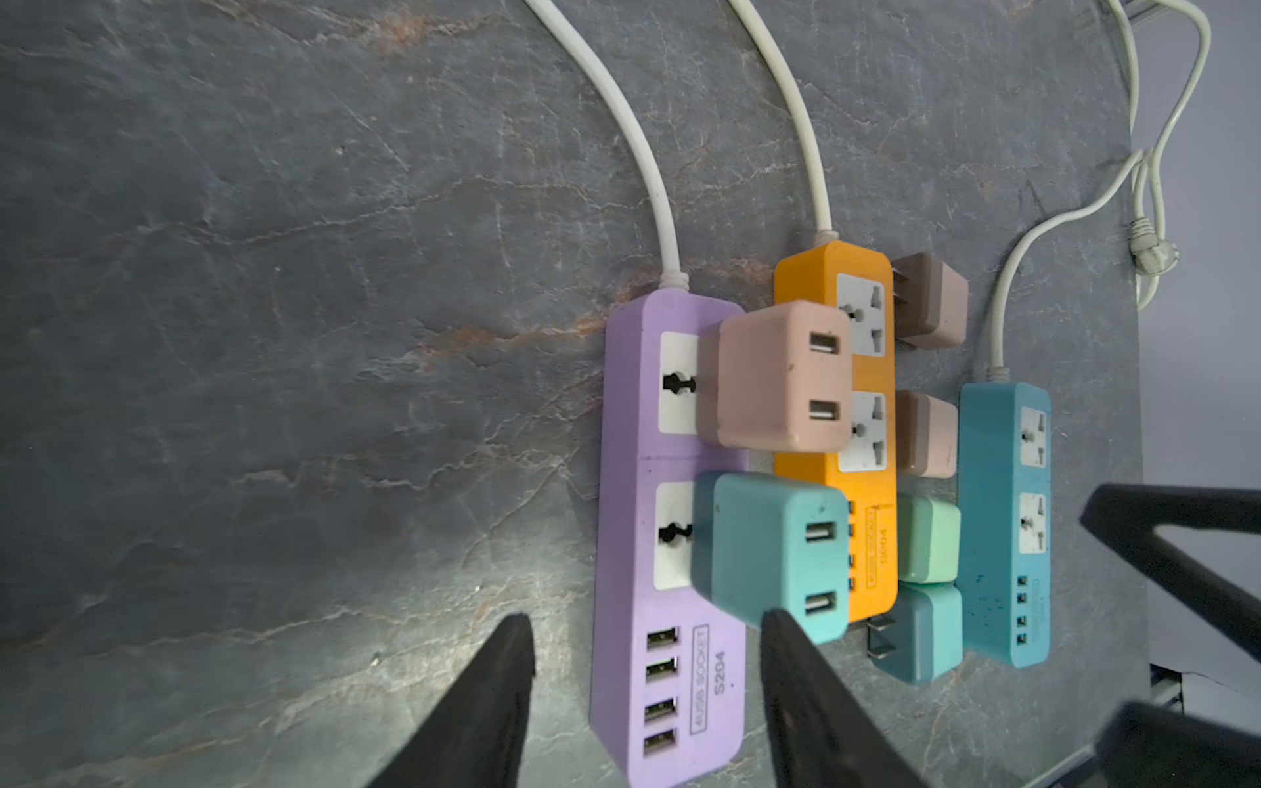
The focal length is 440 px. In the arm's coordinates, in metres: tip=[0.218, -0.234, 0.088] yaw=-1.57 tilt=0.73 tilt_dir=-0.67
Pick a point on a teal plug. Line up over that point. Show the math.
Teal plug: at (772, 526)
Going straight down, the gripper lands at: (530, 554)
Offset right in the image ≈ 0.047 m
Offset up in the image ≈ 0.017 m
Image right, in the arm's axes = (cos(yaw), sin(yaw)) = (cos(-1.57), sin(-1.57)) = (0.001, -1.000)
Image up, in the arm's axes = (-sin(yaw), cos(yaw)) = (1.000, 0.001)
Move = offset right × image right + offset up × image up = 0.047 × (0.001, -1.000) + 0.017 × (1.000, 0.001) = (0.017, -0.047) m
New position = tip + move = (0.218, -0.234) + (0.017, -0.047) = (0.235, -0.281) m
Distance to move = √(0.017² + (-0.047)²) = 0.050 m
Lined up before the move (within 0.02 m)? 0.050 ≥ 0.02, so no
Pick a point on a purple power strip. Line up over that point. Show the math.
Purple power strip: at (667, 748)
Going straight down, the gripper lands at: (530, 554)
Offset right in the image ≈ 0.040 m
Offset up in the image ≈ -0.059 m
Image right, in the arm's axes = (cos(yaw), sin(yaw)) = (cos(-1.57), sin(-1.57)) = (0.001, -1.000)
Image up, in the arm's axes = (-sin(yaw), cos(yaw)) = (1.000, 0.001)
Move = offset right × image right + offset up × image up = 0.040 × (0.001, -1.000) + (-0.059) × (1.000, 0.001) = (-0.059, -0.040) m
New position = tip + move = (0.218, -0.234) + (-0.059, -0.040) = (0.159, -0.274) m
Distance to move = √((-0.059)² + (-0.040)²) = 0.071 m
Lined up before the move (within 0.02 m)? 0.071 ≥ 0.02, so no
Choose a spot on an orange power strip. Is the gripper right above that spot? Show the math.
Orange power strip: at (838, 274)
Going straight down, the gripper lands at: (530, 554)
Offset right in the image ≈ 0.127 m
Offset up in the image ≈ 0.106 m
Image right, in the arm's axes = (cos(yaw), sin(yaw)) = (cos(-1.57), sin(-1.57)) = (0.001, -1.000)
Image up, in the arm's axes = (-sin(yaw), cos(yaw)) = (1.000, 0.001)
Move = offset right × image right + offset up × image up = 0.127 × (0.001, -1.000) + 0.106 × (1.000, 0.001) = (0.106, -0.127) m
New position = tip + move = (0.218, -0.234) + (0.106, -0.127) = (0.324, -0.361) m
Distance to move = √(0.106² + (-0.127)²) = 0.165 m
Lined up (within 0.02 m)? 0.165 ≥ 0.02, so no
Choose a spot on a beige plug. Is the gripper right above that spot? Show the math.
Beige plug: at (926, 425)
Going straight down, the gripper lands at: (530, 554)
Offset right in the image ≈ 0.197 m
Offset up in the image ≈ 0.043 m
Image right, in the arm's axes = (cos(yaw), sin(yaw)) = (cos(-1.57), sin(-1.57)) = (0.001, -1.000)
Image up, in the arm's axes = (-sin(yaw), cos(yaw)) = (1.000, 0.001)
Move = offset right × image right + offset up × image up = 0.197 × (0.001, -1.000) + 0.043 × (1.000, 0.001) = (0.043, -0.197) m
New position = tip + move = (0.218, -0.234) + (0.043, -0.197) = (0.261, -0.431) m
Distance to move = √(0.043² + (-0.197)²) = 0.202 m
Lined up (within 0.02 m)? 0.202 ≥ 0.02, so no
